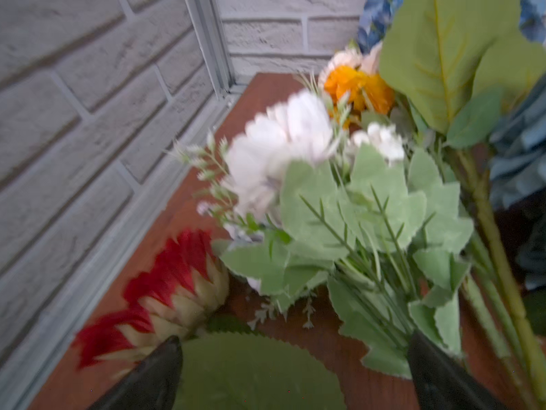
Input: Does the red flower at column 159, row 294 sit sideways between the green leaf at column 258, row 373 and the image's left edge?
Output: yes
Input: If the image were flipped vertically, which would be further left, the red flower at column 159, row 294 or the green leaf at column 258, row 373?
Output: the red flower
